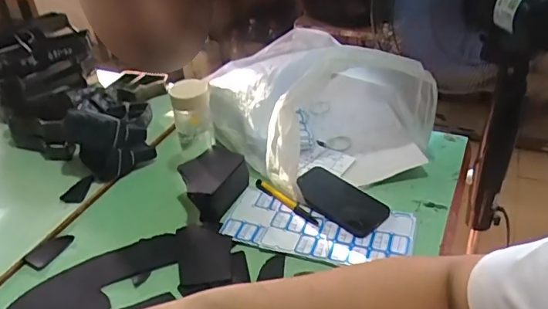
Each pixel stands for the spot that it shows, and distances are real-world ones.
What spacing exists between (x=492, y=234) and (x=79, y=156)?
80.8 centimetres

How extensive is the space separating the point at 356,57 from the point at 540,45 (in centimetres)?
27.2

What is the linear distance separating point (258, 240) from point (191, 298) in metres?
0.341

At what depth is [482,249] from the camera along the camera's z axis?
101.0 centimetres

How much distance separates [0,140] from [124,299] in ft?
1.670

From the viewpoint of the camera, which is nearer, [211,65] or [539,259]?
[539,259]

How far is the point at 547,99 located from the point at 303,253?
2.028m

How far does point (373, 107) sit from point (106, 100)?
523 mm

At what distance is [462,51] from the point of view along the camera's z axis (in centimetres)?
93.0

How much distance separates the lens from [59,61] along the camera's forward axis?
976mm

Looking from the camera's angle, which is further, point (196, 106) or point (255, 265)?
point (196, 106)

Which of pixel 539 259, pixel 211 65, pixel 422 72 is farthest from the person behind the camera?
pixel 211 65

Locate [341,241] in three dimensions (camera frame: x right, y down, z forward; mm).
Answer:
(94, 121, 689)

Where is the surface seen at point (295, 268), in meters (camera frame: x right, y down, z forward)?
(0.029, 0.153, 0.666)

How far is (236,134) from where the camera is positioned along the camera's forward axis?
0.830 meters

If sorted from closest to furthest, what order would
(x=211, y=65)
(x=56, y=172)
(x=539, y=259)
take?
(x=539, y=259) < (x=56, y=172) < (x=211, y=65)

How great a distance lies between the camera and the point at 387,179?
785mm

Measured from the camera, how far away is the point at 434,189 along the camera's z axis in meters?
0.767

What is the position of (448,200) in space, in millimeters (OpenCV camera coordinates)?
(264, 70, 750)

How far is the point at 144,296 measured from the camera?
2.061 feet

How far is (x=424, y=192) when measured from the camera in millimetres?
763

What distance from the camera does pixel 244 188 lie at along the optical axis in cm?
77.5
